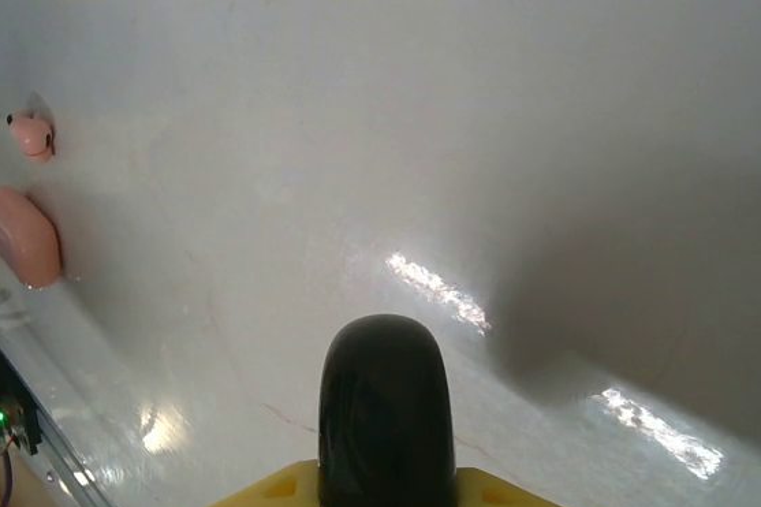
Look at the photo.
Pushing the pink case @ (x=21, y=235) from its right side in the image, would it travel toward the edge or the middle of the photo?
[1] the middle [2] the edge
[2]
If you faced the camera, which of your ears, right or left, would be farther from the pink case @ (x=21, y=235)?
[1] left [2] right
[1]
